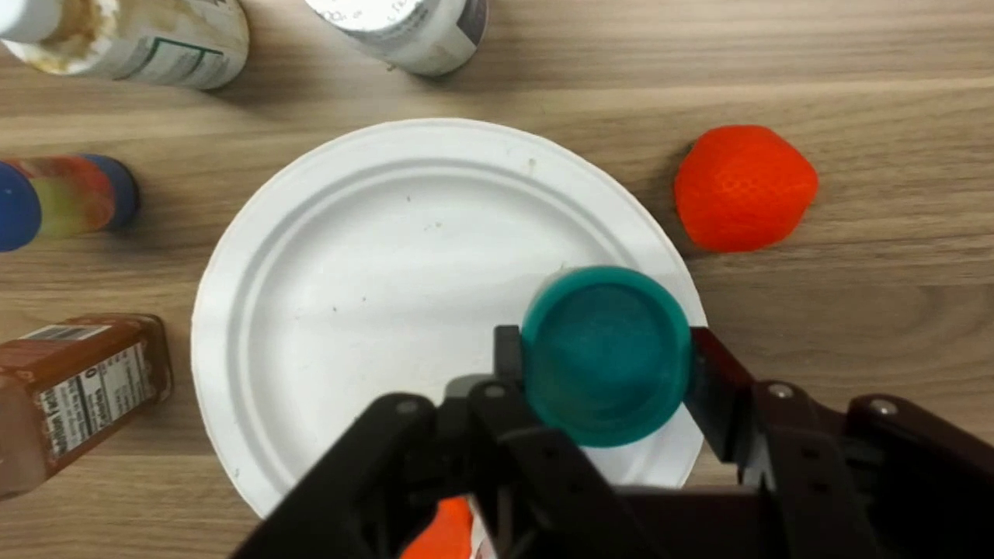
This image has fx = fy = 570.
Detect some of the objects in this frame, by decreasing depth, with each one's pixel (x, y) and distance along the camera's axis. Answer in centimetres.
1. white paper plate: [384, 258], 24.6 cm
2. brown sauce bottle: [67, 386], 21.2 cm
3. white bottle: [198, 44], 19.6 cm
4. orange plastic object: [738, 188], 18.7 cm
5. white lidded jar: [422, 37], 16.2 cm

